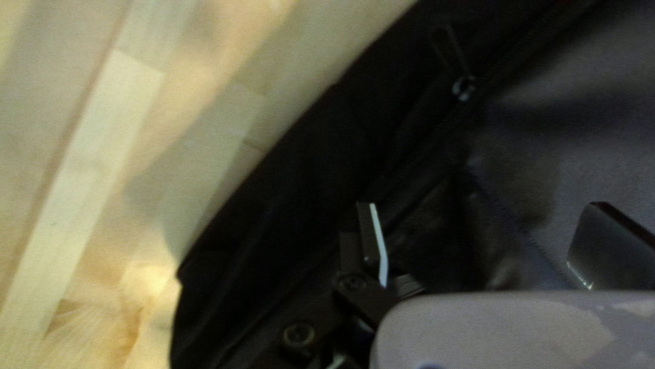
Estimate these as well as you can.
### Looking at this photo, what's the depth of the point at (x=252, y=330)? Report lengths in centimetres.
26.5 centimetres

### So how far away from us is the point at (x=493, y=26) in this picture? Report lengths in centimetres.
25.1 centimetres

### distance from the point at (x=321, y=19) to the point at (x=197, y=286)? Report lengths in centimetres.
20.3 centimetres

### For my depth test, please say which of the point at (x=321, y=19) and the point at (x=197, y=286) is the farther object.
the point at (x=197, y=286)

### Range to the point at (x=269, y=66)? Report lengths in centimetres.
22.9 centimetres

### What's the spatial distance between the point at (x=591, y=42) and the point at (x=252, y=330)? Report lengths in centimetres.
31.2 centimetres

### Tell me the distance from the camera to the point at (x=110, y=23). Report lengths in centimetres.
19.6 centimetres

